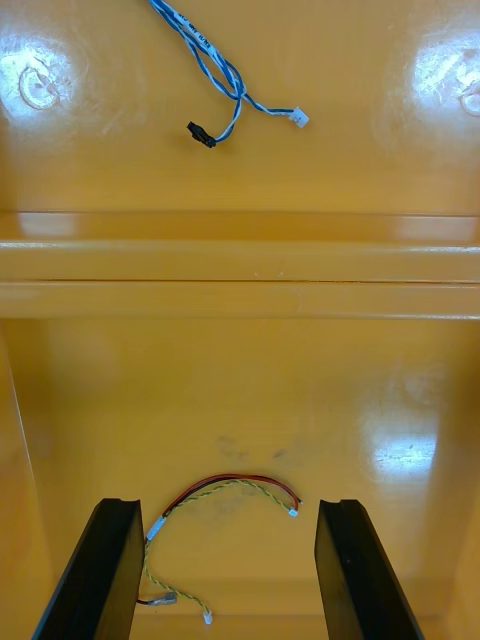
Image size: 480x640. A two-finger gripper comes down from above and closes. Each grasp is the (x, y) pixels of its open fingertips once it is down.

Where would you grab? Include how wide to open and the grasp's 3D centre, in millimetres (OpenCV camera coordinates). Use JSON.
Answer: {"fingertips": [[185, 162], [220, 112]], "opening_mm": 27, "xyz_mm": [-14, -85, 185]}

